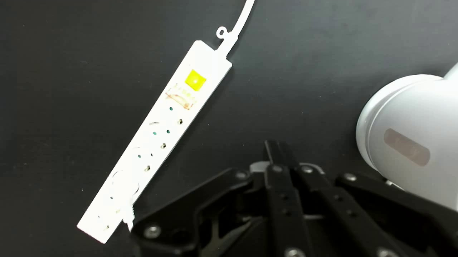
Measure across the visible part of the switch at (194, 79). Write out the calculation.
Real size ≈ 2.0 cm
Edges: (188, 75), (202, 85)
Apparent size = √((202 - 188)² + (85 - 75)²) = 17 px
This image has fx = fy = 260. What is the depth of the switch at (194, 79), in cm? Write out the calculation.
Depth = focal length · real size / apparent size = 260 · 2.0 / 17 = 30.6 cm
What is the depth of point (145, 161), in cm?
35.7
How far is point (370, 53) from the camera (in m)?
0.320
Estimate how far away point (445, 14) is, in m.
0.302
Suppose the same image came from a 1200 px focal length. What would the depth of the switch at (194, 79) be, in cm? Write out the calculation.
Depth = focal length · real size / apparent size = 1200 · 2.0 / 17 = 141.2 cm
